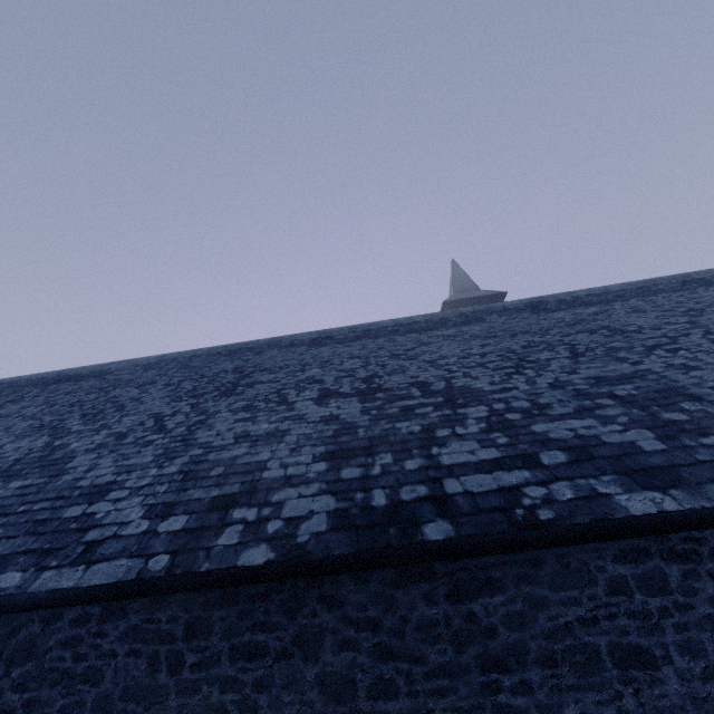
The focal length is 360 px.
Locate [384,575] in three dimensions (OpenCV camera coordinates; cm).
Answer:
(29, 235, 385)

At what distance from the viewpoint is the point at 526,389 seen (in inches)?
257

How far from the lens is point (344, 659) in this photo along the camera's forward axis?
11.8 ft

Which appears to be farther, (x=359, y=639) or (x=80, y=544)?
(x=80, y=544)

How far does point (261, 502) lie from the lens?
4766 millimetres

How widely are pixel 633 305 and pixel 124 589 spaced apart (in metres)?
13.0

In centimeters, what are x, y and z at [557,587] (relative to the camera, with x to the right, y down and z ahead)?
(204, 235, 364)

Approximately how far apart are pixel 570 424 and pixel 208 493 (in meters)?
5.39

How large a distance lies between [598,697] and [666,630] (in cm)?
91

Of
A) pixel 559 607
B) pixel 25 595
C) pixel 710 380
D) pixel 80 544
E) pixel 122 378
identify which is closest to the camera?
pixel 559 607

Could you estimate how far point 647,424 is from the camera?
503cm

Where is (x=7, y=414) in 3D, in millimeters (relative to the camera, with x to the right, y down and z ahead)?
(-9169, 1506, 9359)

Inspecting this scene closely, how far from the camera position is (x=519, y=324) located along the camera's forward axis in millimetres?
10539

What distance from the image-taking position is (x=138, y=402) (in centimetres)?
881

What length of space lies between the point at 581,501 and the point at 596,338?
5.84m

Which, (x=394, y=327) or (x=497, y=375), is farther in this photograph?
(x=394, y=327)

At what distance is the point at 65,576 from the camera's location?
4.12m

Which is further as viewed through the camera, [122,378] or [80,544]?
[122,378]

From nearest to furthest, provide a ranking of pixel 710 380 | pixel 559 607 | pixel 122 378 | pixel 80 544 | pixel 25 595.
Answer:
1. pixel 559 607
2. pixel 25 595
3. pixel 80 544
4. pixel 710 380
5. pixel 122 378

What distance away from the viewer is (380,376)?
816 cm

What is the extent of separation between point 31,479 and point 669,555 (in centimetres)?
923

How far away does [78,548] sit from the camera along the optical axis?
452 cm

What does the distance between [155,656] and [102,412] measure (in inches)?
254
